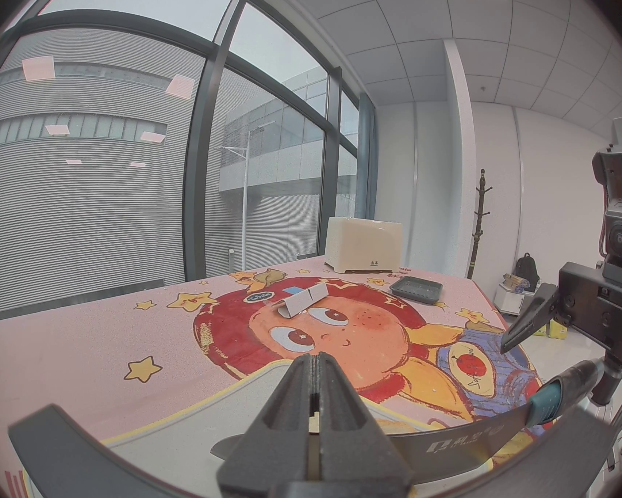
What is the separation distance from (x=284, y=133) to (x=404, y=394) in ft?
5.986

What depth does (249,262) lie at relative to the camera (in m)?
1.404

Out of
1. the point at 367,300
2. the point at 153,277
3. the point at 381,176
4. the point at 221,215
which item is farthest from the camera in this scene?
the point at 381,176

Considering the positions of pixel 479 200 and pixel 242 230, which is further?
pixel 479 200

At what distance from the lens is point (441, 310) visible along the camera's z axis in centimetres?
30.6

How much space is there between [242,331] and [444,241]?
2752 mm

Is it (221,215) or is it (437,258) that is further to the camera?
(437,258)

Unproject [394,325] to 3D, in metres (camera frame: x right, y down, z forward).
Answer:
(0.123, 0.111, 0.254)

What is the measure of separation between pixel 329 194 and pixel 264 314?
6.558 feet

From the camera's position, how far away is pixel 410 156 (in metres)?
2.415

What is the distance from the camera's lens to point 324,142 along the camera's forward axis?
202.9cm

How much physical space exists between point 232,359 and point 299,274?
13.39 inches

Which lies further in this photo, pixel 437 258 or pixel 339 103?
pixel 437 258

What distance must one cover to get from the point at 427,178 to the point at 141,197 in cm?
299.5

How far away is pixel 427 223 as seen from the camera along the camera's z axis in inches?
93.02

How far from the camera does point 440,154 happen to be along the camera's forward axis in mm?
2166

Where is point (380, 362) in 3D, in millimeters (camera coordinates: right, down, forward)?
(75, 119, 175)

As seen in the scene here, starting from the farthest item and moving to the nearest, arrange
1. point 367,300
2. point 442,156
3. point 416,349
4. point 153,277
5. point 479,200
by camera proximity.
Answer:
point 442,156, point 479,200, point 153,277, point 367,300, point 416,349

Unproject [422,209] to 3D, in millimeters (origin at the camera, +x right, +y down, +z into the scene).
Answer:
(1529, -555, 2390)

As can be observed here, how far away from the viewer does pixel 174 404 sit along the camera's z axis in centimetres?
9.6

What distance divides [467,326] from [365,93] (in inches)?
126.64

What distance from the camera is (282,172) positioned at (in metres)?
1.581

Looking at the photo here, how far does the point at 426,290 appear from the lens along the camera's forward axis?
39.3 centimetres
